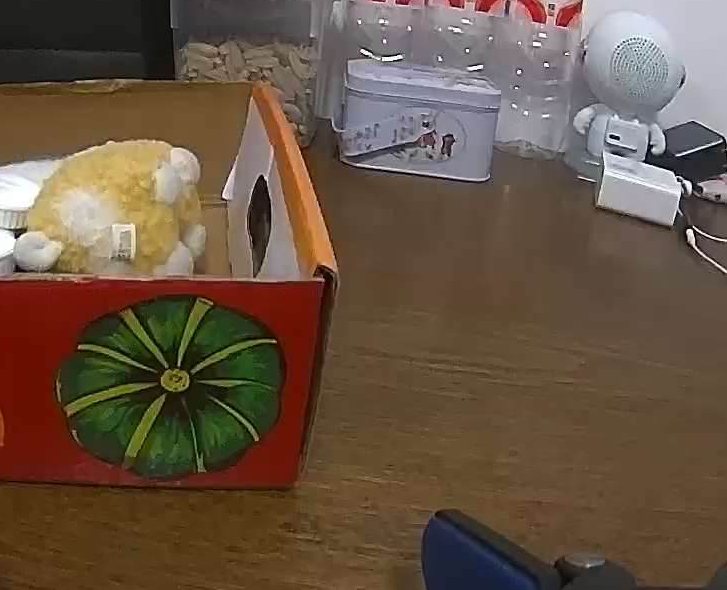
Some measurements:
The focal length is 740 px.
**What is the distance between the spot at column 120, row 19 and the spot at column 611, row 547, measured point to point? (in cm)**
roughly 44.7 centimetres

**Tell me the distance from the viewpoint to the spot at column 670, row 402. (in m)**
About 0.288 metres from the camera.

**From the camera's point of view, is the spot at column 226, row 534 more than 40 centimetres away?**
no

